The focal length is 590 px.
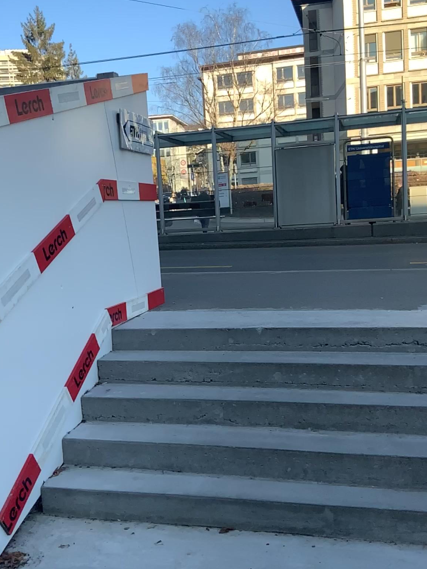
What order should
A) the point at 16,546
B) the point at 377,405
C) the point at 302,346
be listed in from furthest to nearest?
the point at 302,346, the point at 377,405, the point at 16,546

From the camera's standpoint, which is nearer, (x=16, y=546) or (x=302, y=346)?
(x=16, y=546)

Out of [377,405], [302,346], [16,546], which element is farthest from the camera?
[302,346]

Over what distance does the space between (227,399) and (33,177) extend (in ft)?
5.80

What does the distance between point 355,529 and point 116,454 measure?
1.41 meters

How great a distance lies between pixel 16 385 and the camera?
322cm

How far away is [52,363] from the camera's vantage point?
11.9ft

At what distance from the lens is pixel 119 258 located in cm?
481

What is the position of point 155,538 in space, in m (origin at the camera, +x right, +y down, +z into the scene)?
(-0.29, 1.28, 3.00)

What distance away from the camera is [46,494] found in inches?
132

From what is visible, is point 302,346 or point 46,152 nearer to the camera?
point 46,152

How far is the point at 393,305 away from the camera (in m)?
4.29

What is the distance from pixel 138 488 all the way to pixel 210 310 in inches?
66.0

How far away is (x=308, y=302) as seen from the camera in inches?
183

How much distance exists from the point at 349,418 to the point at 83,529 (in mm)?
1591

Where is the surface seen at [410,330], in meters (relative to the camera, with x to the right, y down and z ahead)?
(1.30, 0.30, 3.90)

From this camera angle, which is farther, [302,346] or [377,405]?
[302,346]

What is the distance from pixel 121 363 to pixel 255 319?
1001 millimetres

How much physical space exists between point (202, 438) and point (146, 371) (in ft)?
2.35

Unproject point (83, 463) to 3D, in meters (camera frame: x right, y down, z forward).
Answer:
(-0.77, 1.05, 3.49)

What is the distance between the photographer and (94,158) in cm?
435

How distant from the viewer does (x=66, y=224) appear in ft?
12.6

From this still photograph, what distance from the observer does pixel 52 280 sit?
3655mm
